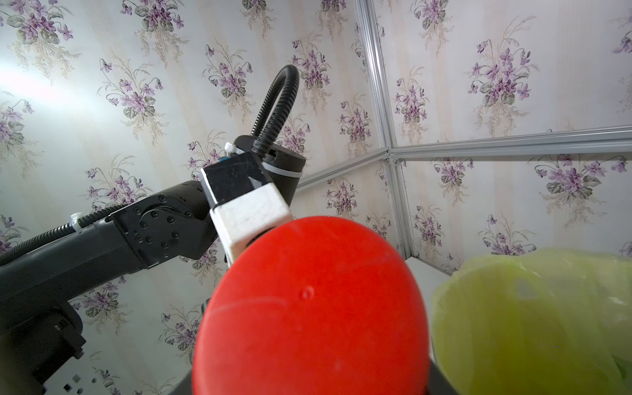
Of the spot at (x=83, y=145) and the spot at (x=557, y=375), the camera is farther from the spot at (x=83, y=145).
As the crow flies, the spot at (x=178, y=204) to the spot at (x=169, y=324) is fifty-seven centimetres.
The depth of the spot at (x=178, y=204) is twenty centimetres.
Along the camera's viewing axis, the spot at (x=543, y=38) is forty centimetres out.
